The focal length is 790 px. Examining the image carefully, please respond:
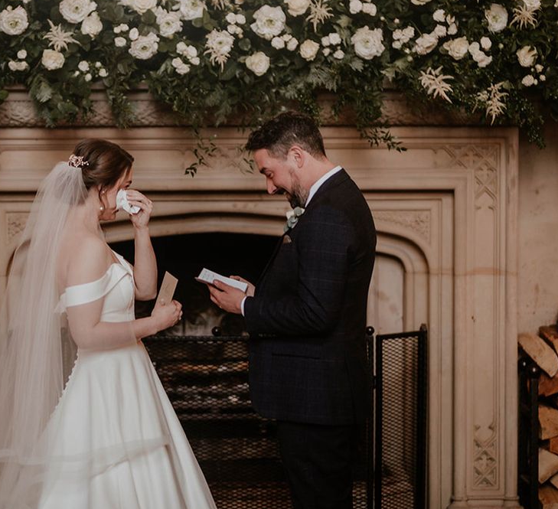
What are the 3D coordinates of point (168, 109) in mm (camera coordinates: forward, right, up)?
(3421, -478, 630)

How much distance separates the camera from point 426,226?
11.9 ft

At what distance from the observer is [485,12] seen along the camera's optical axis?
320cm

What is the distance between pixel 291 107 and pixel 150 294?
1.06m

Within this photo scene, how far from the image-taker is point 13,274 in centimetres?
322

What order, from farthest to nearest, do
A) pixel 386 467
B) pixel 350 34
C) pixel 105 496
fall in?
pixel 386 467 > pixel 350 34 > pixel 105 496

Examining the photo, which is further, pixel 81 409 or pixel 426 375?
pixel 426 375

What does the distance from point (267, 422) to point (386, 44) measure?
177cm

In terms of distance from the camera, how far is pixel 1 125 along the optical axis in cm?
341

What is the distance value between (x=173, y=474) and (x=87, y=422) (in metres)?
0.34

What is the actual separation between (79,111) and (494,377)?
2.19 m

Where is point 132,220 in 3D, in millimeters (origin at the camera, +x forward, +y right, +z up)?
(2777, -514, 121)

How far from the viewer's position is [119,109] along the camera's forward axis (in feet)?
10.6

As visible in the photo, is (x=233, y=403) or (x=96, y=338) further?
(x=233, y=403)

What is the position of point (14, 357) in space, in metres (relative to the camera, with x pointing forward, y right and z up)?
(2.61, -0.87, -0.34)

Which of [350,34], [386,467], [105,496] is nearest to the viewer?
[105,496]

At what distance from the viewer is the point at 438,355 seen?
143 inches

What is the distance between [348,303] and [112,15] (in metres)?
1.48

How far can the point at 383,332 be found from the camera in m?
3.81

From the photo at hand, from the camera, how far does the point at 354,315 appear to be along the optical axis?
2.68 m

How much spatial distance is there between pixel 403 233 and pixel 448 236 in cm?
20

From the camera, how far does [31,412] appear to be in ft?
8.32

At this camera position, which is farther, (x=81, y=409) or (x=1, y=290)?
(x=1, y=290)
